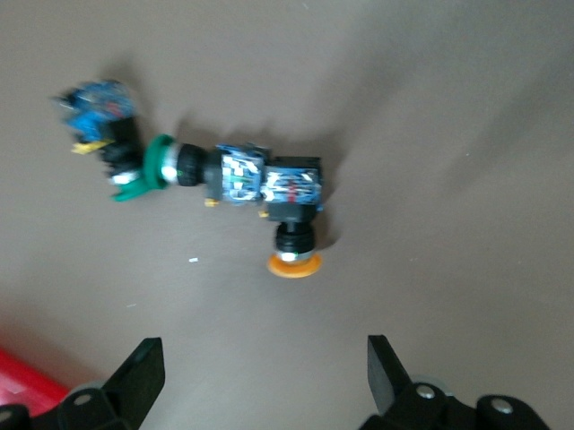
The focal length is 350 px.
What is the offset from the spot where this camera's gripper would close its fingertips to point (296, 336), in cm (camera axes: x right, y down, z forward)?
(1.7, 4.2, 13.0)

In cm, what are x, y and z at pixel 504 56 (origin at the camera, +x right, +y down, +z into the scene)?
(11.6, -8.6, 18.6)

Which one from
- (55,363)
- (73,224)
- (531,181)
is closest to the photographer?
(531,181)

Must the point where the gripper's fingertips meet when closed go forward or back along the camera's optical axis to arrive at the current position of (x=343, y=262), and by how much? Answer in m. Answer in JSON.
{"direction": "forward", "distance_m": 0.093}

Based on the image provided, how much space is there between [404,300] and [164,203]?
0.643 feet

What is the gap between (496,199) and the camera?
0.217 metres

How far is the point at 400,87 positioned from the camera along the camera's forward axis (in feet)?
0.663

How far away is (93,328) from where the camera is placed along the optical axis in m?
0.339

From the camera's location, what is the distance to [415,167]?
0.219m

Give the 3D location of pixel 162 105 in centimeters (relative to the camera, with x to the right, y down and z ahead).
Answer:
(-8.6, -7.5, 23.4)

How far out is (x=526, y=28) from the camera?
0.586 feet

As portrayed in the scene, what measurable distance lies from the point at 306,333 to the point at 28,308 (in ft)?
0.926

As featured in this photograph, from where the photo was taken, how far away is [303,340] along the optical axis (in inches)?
11.55

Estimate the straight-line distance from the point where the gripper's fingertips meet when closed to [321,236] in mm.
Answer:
103

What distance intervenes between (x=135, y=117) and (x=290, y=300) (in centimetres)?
17.7

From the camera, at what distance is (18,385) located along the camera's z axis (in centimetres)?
32.6

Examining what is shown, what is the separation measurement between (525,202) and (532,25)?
0.327 feet

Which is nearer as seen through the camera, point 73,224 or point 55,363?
point 73,224

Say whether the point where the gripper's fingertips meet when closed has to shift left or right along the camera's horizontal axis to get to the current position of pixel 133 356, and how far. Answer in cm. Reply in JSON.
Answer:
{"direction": "left", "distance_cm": 4.8}

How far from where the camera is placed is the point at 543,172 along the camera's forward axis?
205 millimetres

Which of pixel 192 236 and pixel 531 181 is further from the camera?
pixel 192 236

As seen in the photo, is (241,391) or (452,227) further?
(241,391)

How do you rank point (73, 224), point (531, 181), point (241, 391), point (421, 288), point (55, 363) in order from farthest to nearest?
point (55, 363)
point (241, 391)
point (73, 224)
point (421, 288)
point (531, 181)

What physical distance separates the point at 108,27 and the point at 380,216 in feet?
0.710

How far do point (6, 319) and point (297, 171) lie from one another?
362 mm

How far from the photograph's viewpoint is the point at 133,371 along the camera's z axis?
0.120m

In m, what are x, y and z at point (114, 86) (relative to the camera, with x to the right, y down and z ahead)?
(-0.112, -0.083, 0.221)
